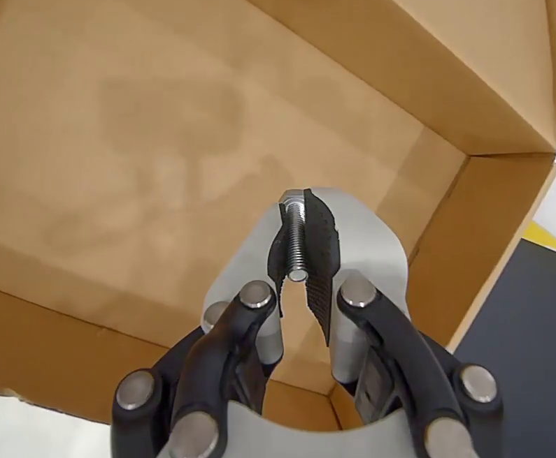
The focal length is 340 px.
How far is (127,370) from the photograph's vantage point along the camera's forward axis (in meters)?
0.190

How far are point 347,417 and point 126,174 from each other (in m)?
0.203

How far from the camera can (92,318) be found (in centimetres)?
21.0

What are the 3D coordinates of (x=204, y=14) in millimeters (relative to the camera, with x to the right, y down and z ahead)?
(-40, -112, 175)

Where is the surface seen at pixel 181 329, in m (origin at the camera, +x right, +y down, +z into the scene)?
(-0.060, 0.062, 0.220)

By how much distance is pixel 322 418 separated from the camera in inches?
8.82

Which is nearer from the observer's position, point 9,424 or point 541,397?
point 9,424

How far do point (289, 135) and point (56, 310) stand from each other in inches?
6.45

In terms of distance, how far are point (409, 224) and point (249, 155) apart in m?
0.117

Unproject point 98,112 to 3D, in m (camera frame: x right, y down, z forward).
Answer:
(-0.093, -0.060, 0.182)

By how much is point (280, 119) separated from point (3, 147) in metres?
0.140

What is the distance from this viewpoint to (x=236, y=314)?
0.085 meters

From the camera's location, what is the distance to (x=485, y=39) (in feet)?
0.470

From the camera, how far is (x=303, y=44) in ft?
0.605

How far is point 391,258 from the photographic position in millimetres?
96

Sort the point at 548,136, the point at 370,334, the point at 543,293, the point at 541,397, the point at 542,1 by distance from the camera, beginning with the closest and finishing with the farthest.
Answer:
the point at 370,334, the point at 548,136, the point at 542,1, the point at 541,397, the point at 543,293

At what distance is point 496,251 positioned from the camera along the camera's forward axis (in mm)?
166

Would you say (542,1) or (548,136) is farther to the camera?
(542,1)

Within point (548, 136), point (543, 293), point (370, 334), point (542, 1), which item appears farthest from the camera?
point (543, 293)

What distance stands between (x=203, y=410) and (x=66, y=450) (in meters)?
0.244

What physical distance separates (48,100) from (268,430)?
0.190m

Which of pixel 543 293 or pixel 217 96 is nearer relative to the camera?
pixel 217 96

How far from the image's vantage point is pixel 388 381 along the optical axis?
73 mm
